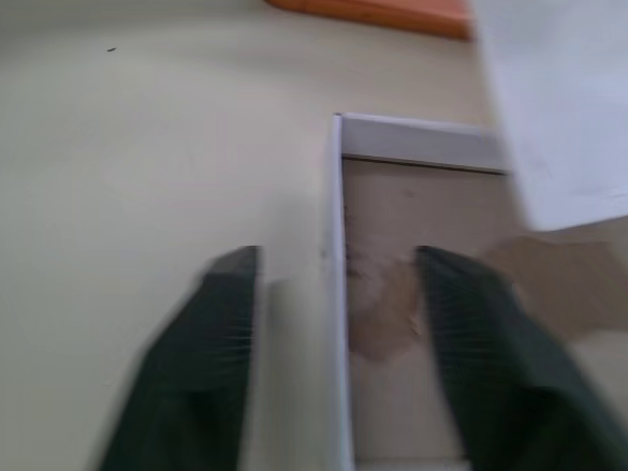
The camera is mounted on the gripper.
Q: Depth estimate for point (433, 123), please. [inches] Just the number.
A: 4.9
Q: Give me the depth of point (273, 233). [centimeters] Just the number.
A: 11.7
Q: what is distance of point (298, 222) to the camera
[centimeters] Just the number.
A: 11.9
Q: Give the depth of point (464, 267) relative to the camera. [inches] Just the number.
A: 3.4
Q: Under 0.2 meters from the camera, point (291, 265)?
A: yes
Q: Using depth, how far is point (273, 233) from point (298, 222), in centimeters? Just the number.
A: 0.8
